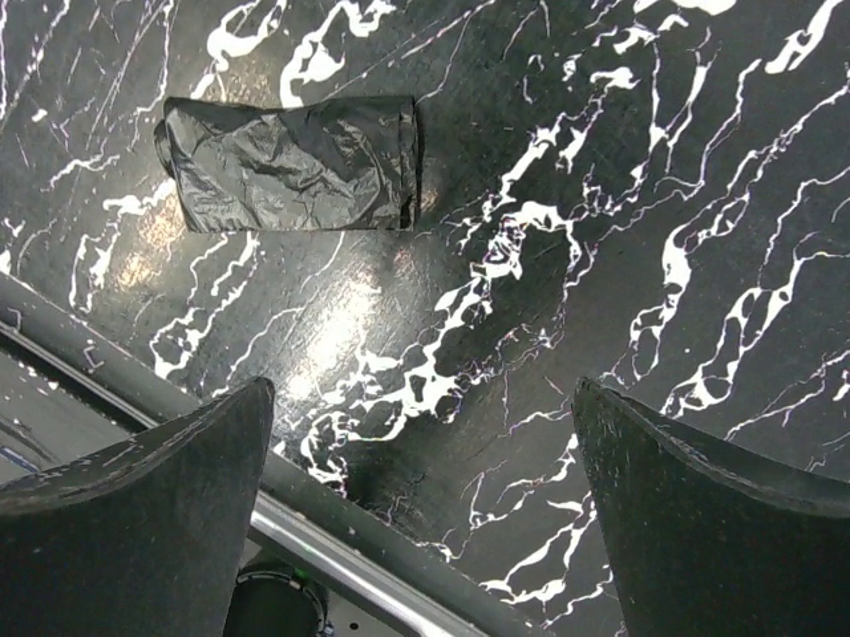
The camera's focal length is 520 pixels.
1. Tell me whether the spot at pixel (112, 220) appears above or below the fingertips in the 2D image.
above
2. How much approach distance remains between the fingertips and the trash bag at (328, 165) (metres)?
0.132
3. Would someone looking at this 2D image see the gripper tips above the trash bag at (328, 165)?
no
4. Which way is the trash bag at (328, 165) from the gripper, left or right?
left
